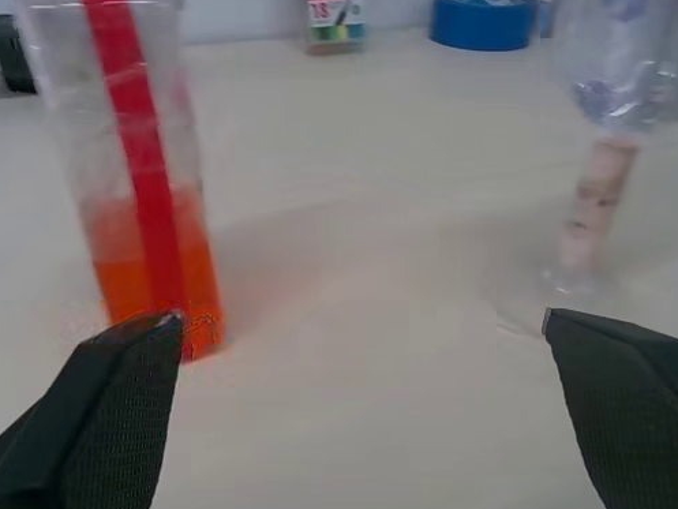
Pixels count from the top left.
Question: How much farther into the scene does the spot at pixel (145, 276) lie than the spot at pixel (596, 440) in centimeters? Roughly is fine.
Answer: The spot at pixel (145, 276) is 10 cm farther back.

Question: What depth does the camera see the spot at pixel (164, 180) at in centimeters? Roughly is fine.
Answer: The spot at pixel (164, 180) sits about 17 cm away.

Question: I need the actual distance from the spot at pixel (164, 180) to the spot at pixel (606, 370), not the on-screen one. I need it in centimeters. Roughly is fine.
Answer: Around 14 cm, point to point.

